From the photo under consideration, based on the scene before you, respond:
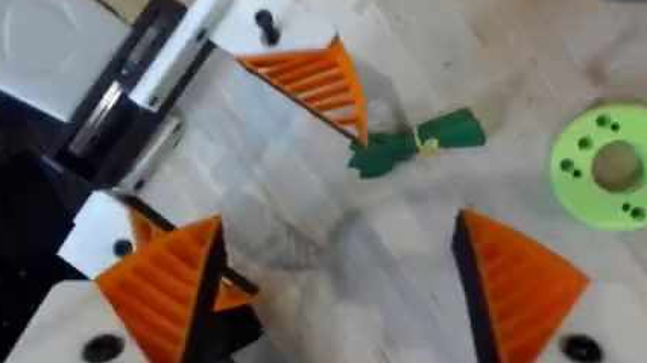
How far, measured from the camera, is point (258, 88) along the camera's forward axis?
18.17 inches

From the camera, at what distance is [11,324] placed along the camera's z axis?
1.669 metres

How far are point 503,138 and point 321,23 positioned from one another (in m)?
0.204

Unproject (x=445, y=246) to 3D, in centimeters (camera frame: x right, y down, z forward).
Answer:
(9.5, 5.1, 43.2)

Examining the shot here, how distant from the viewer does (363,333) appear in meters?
0.448

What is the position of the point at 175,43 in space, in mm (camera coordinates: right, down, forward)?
(-70, -65, 265)

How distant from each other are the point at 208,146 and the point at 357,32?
0.155 metres

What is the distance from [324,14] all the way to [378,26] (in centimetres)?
4.5

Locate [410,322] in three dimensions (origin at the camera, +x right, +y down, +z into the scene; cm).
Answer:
(7.0, 11.3, 43.9)

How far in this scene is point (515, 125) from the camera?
420 millimetres

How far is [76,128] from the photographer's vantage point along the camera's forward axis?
265mm

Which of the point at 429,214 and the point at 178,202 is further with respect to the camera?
the point at 178,202

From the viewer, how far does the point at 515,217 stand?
0.421 metres

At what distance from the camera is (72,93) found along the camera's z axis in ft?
0.846

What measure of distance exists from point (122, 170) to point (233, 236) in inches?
7.38

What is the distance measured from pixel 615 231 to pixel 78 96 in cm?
36.8

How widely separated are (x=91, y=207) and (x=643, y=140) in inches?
13.96

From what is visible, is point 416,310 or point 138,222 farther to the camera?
point 416,310

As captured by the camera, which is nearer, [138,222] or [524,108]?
[138,222]

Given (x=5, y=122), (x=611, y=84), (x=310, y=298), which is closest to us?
(x=611, y=84)

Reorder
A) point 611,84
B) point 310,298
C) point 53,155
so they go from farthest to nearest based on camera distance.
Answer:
point 310,298, point 611,84, point 53,155

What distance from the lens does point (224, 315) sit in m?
0.442

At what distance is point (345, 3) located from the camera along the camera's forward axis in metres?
0.444
